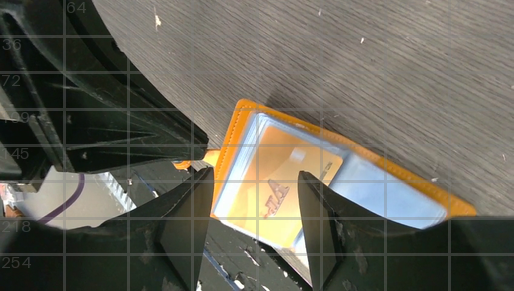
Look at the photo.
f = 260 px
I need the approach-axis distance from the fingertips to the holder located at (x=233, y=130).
3.9 centimeters
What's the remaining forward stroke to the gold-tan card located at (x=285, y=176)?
1.6 centimeters
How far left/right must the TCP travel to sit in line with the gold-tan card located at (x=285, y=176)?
right: 2.1 centimeters
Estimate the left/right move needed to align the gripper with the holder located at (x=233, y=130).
left: 1.4 centimeters
